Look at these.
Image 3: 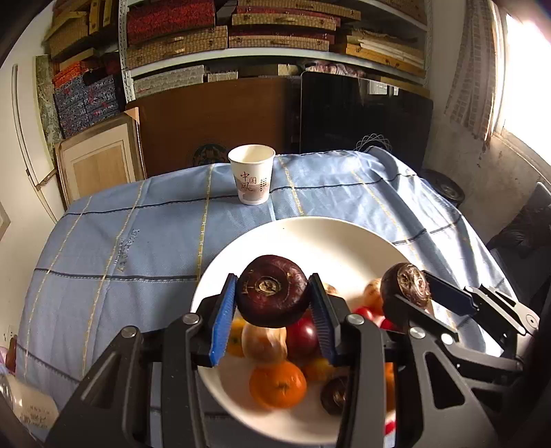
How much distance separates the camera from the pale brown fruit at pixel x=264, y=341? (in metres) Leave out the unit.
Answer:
0.129
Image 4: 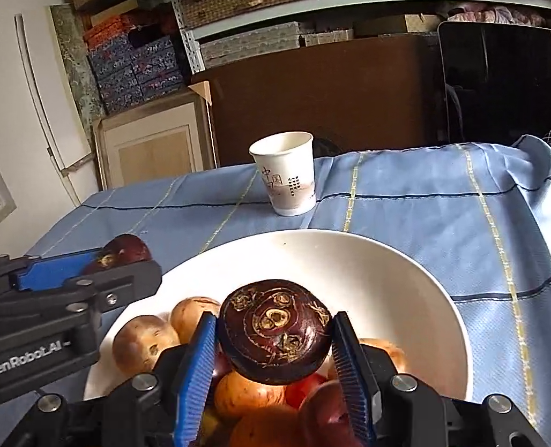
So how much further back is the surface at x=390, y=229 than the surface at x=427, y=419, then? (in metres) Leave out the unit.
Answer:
0.264
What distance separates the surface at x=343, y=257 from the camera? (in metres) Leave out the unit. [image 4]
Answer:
0.265
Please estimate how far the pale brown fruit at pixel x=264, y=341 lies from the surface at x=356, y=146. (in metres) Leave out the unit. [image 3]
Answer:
1.222
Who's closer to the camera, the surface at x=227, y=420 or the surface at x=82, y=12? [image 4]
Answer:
surface at x=227, y=420
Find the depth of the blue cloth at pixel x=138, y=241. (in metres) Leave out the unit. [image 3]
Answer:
0.286
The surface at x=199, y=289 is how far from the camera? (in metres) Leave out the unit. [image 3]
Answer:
0.194
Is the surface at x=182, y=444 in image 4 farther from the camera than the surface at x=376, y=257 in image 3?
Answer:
No.
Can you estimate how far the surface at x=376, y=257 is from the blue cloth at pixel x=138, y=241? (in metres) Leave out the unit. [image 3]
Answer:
0.347
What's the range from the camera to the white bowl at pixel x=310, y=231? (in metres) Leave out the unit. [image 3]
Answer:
0.270
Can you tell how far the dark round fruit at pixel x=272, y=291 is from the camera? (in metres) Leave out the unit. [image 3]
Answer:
0.107
